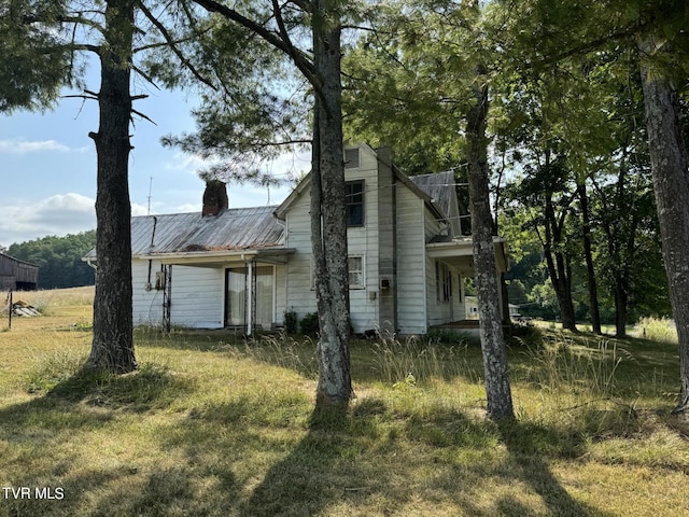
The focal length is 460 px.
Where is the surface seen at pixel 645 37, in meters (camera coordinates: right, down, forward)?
(2.35, -1.73, 3.57)

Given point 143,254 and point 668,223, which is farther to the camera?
point 143,254

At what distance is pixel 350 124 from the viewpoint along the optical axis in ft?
20.6

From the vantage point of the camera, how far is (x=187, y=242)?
664 inches

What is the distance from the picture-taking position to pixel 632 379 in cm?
742

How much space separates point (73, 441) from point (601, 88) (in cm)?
681

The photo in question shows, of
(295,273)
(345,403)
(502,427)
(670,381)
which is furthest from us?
(295,273)

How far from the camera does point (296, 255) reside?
46.6 feet

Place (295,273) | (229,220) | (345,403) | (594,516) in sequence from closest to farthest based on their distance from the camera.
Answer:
(594,516)
(345,403)
(295,273)
(229,220)

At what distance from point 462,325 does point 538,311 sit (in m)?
42.8

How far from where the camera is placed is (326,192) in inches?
222

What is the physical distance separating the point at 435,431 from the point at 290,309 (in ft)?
33.0

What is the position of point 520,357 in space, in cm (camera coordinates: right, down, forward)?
(387, 217, 1008)

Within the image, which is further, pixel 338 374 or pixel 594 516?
pixel 338 374

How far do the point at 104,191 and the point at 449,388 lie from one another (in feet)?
19.2

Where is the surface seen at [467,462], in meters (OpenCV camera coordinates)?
(0.99, 1.64, 3.69)

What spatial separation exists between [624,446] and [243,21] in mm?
5478

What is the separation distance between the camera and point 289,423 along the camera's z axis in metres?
4.77

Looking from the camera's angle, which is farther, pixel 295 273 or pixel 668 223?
pixel 295 273

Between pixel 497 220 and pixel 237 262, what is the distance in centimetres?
1242

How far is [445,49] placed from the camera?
4578 millimetres

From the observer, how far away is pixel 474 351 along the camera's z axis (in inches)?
428

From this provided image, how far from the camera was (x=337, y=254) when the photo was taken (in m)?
5.57
